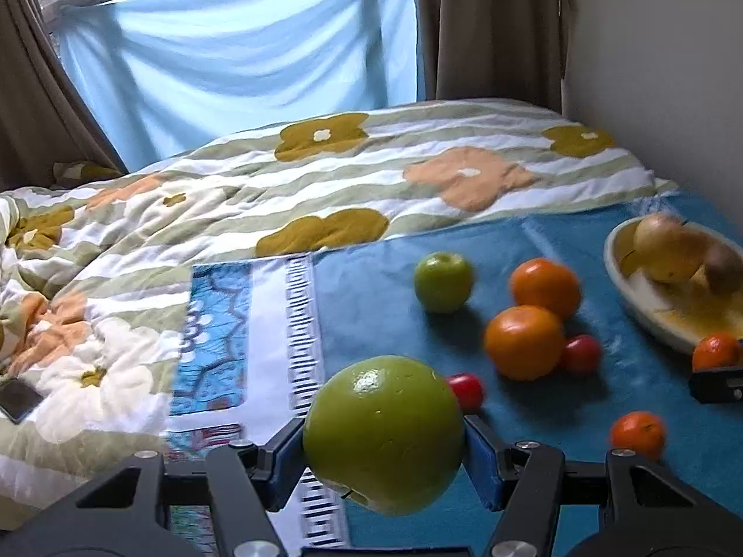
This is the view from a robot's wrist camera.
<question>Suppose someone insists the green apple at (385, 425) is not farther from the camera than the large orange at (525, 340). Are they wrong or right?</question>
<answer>right</answer>
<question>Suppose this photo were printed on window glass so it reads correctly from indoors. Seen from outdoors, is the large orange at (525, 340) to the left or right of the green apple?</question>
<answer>left</answer>
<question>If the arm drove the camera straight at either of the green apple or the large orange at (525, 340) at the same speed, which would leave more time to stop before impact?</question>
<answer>the large orange</answer>
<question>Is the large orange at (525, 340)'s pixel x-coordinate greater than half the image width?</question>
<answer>yes</answer>
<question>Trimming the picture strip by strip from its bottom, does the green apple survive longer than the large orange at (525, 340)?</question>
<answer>no</answer>
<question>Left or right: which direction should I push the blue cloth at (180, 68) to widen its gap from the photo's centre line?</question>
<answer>left</answer>
